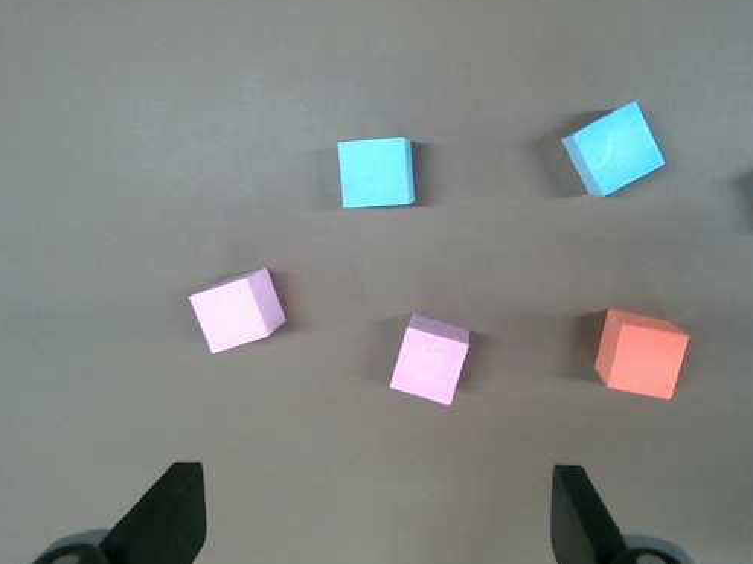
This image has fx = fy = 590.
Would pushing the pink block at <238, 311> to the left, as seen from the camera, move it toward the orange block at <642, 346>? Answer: No
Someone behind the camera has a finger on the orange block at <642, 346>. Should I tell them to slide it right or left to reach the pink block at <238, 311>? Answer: Left
